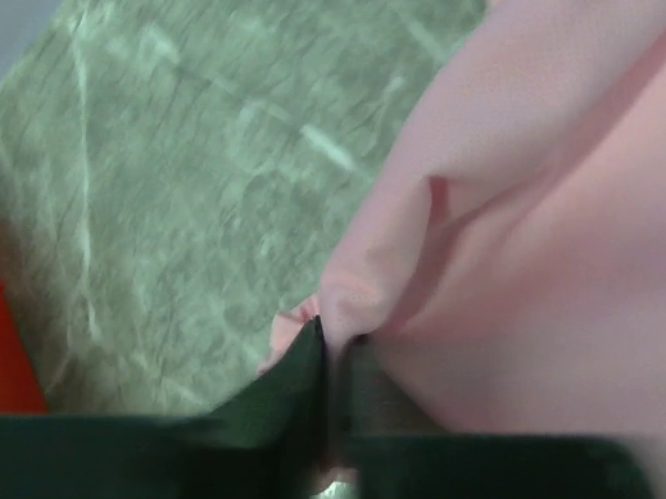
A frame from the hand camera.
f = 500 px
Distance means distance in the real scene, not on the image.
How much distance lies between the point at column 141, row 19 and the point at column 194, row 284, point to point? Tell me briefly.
The distance is about 143 millimeters.
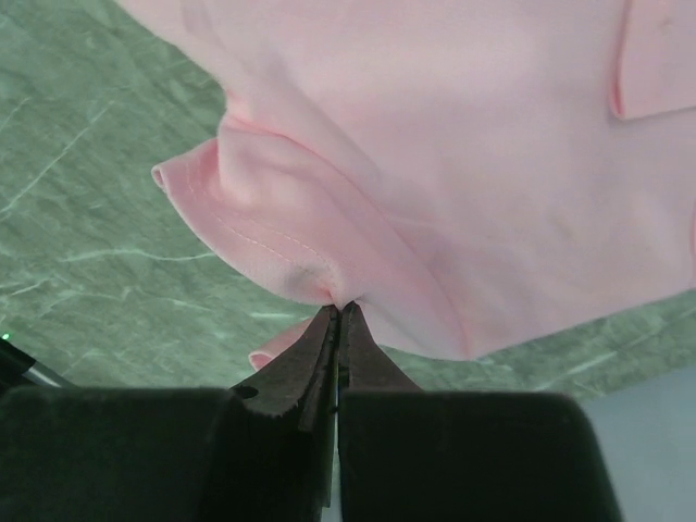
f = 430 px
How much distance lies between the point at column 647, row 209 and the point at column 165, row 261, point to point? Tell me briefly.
The distance is about 249 millimeters.
